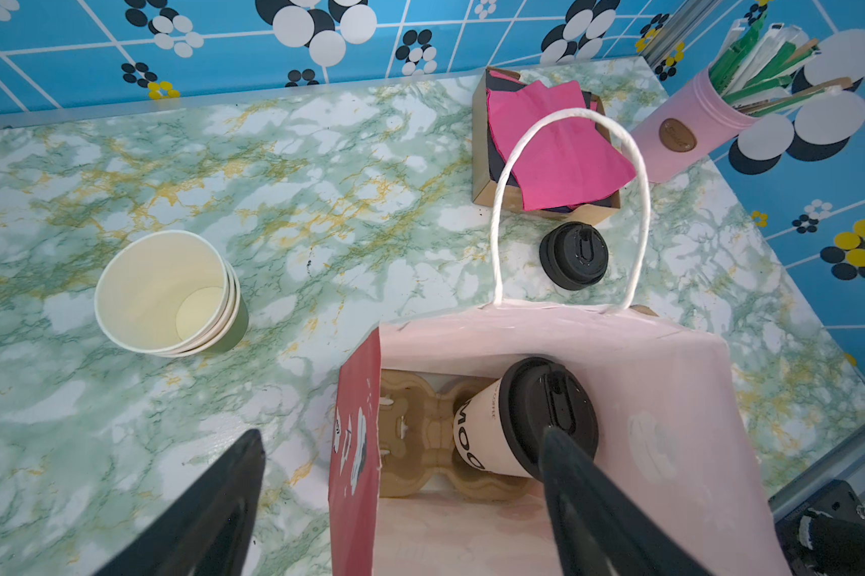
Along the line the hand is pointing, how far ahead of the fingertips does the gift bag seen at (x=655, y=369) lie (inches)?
roughly 4.3 in

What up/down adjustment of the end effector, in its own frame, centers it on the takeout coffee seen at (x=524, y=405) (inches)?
down by 5.0 in

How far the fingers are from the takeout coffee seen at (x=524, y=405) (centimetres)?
roughly 19.8 cm

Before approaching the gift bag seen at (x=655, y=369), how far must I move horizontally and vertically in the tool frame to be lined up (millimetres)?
right by 174 mm / down by 83 mm

